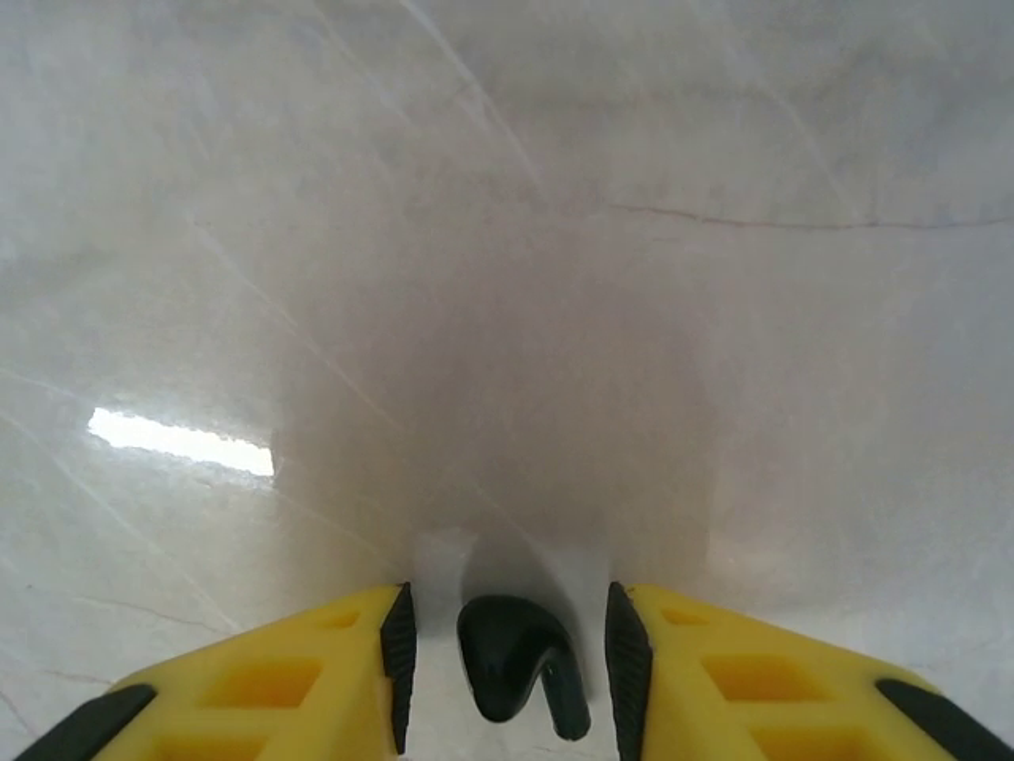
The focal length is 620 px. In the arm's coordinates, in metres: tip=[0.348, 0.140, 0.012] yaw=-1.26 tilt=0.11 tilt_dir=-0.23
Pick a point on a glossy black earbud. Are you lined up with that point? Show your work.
Glossy black earbud: pixel (512, 641)
Where the gripper would land: (509, 617)
Error right in the picture ≈ 0.000 m
Error up in the picture ≈ 0.000 m
Picture right, in the arm's axes = (cos(yaw), sin(yaw)) = (cos(-1.26), sin(-1.26)) = (0.306, -0.952)
Picture up, in the arm's axes = (-sin(yaw), cos(yaw)) = (0.952, 0.306)
Move = error right × picture right + error up × picture up = 0.000 × (0.306, -0.952) + 0.000 × (0.952, 0.306) = (0.000, 0.000) m
Target = tip + move = (0.348, 0.140) + (0.000, 0.000) = (0.348, 0.140) m
Distance to move = √(0.000² + 0.000²) = 0.000 m
Lined up (within 0.02 m)? 0.000 < 0.02, so yes
